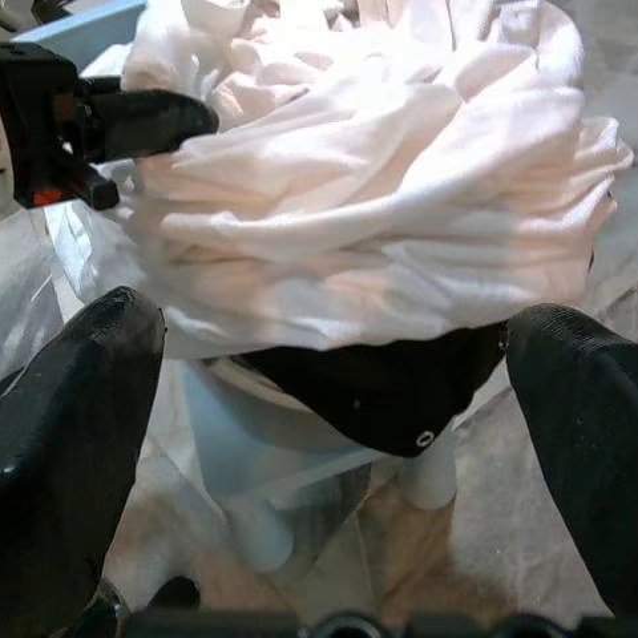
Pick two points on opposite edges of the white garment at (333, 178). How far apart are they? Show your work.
True span ~ 22.7 cm
Edges: (114, 178), (612, 178)
Span in pixels = 612 - 114 = 498 px
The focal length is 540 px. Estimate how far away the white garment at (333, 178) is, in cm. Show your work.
Depth = focal length * true span / span in pixels = 540 * 22.7 / 498 = 24.6 cm
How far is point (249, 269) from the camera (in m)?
0.246
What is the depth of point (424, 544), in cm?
76.3
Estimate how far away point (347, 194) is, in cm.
23.1
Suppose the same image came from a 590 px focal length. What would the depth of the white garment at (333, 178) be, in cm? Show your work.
Depth = focal length * true span / span in pixels = 590 * 22.7 / 498 = 26.9 cm
